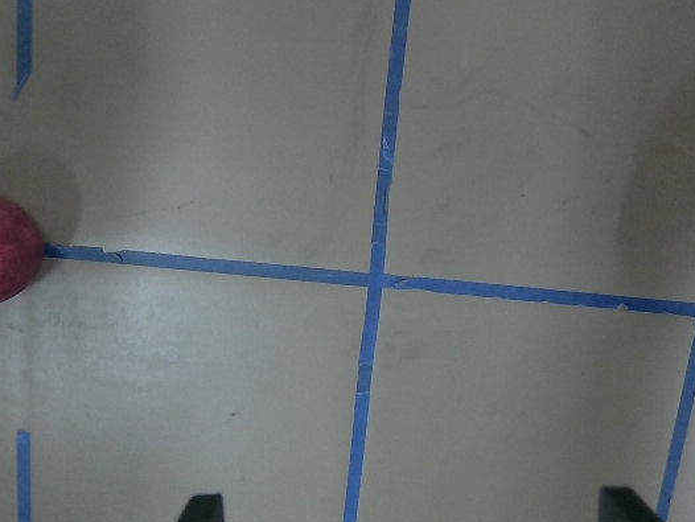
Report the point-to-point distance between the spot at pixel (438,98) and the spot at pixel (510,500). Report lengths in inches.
11.7in
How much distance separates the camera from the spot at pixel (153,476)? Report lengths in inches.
17.9in
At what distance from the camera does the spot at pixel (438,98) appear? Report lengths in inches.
16.0in
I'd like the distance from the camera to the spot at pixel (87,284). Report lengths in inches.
17.0in
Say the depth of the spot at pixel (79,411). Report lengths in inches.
17.6in
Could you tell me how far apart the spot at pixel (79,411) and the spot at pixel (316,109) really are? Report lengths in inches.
10.8in
